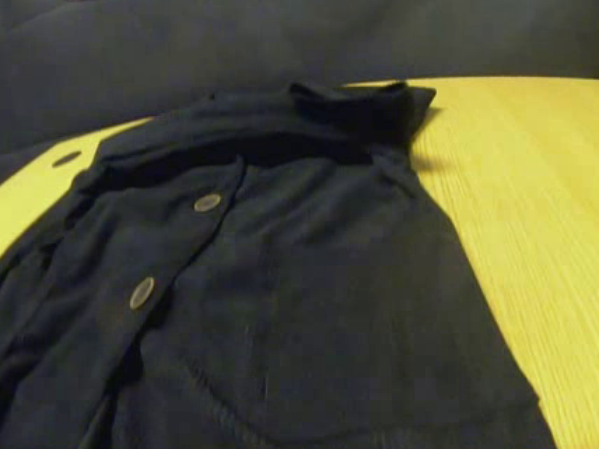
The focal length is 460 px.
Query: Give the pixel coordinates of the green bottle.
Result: No green bottle in view
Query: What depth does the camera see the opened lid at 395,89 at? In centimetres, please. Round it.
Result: Not visible
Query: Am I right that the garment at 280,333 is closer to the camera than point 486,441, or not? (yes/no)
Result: No
